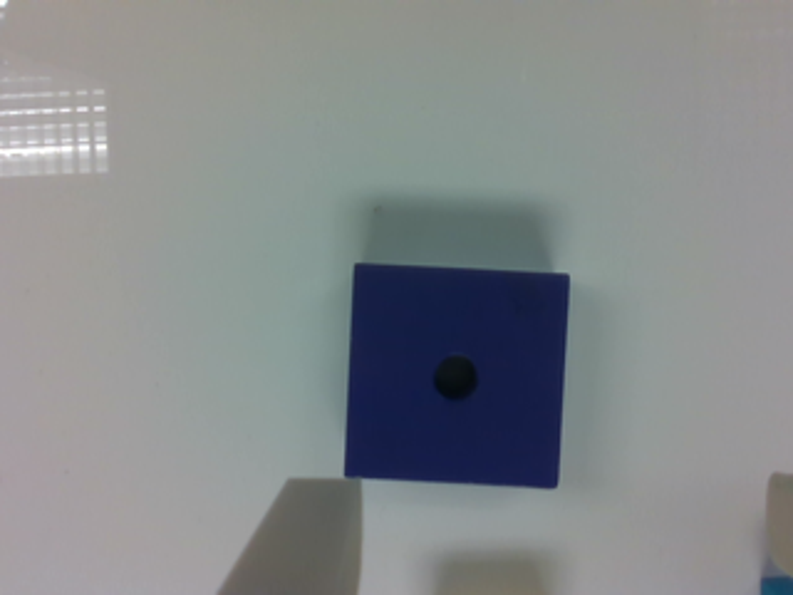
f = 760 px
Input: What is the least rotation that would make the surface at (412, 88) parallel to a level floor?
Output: Approximately 0°.
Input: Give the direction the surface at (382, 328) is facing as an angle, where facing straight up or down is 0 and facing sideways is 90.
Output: Approximately 2°.
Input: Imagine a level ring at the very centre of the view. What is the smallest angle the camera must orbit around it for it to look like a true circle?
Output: Approximately 3°.
